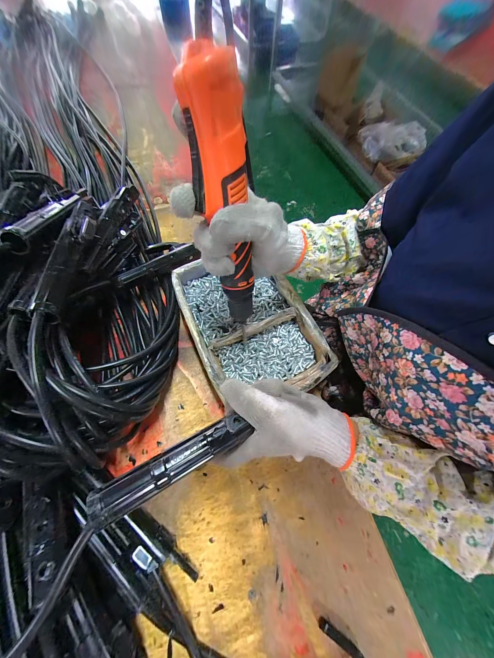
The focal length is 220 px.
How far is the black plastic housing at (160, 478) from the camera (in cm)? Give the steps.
Edges: (87, 518), (247, 422)
Actual size: about 17.4 cm
Size in pixels = sqrt((247 - 87)^2 + (518 - 422)^2) = 187 px
Depth = focal length * actual size / size in pixels = 220 * 17.4 / 187 = 20.5 cm
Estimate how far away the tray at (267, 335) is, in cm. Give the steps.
Edges: (172, 272), (336, 366)
Actual size: about 29.7 cm
Size in pixels = sqrt((336 - 172)^2 + (366 - 272)^2) = 189 px
Depth = focal length * actual size / size in pixels = 220 * 29.7 / 189 = 34.6 cm
